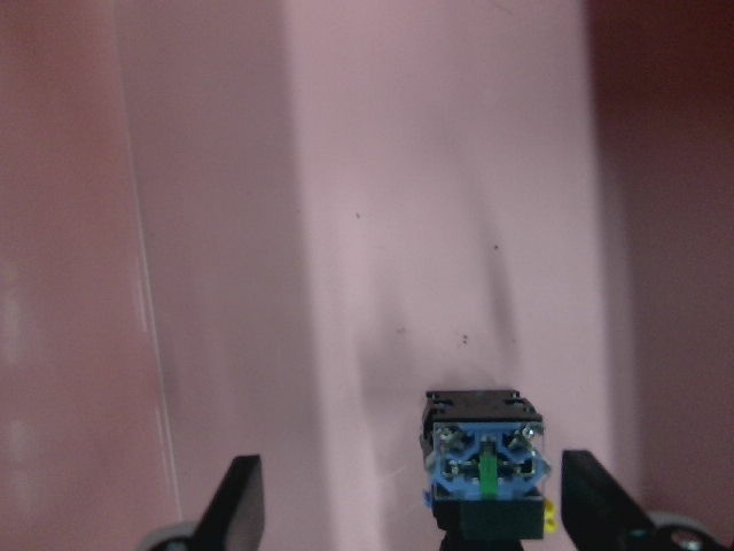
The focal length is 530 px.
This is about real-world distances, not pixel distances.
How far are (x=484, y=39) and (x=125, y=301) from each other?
148 millimetres

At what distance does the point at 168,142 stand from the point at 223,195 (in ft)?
0.083

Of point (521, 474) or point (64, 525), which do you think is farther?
point (64, 525)

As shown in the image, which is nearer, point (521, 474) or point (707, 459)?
point (521, 474)

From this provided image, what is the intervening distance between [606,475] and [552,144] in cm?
10.1

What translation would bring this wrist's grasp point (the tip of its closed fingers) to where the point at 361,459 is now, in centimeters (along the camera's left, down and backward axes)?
(1.5, 0.6, -2.6)

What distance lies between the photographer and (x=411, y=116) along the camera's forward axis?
174 mm

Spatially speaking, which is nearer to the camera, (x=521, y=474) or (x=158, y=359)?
(x=521, y=474)

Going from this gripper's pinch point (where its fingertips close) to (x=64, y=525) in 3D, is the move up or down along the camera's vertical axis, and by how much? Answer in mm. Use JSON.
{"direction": "down", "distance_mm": 34}

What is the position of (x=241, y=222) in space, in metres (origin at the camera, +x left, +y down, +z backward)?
(0.043, -0.019, -0.179)

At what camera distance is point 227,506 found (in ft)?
0.393

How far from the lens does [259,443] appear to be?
7.36 inches

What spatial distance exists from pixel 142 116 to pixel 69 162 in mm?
31

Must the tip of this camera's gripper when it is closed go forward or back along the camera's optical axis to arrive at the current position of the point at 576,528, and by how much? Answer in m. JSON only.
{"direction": "back", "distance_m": 0.023}

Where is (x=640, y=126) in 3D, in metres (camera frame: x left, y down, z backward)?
(-0.087, -0.048, -0.170)

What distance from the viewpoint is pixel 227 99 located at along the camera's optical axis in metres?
0.175

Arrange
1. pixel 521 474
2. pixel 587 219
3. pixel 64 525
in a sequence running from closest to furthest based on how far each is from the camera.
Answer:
pixel 521 474 < pixel 587 219 < pixel 64 525

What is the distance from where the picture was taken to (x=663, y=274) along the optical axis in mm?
175

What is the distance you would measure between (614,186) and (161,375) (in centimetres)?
16.6

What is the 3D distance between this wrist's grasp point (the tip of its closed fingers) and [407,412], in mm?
26

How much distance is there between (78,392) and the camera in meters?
0.189

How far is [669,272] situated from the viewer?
175mm

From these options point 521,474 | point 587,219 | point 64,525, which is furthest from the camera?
point 64,525

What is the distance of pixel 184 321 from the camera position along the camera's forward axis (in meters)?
0.183

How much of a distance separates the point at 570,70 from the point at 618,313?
81mm

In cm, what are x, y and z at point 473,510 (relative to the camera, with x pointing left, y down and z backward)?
(-3.0, 6.7, -15.2)

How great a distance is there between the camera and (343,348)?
0.183 meters
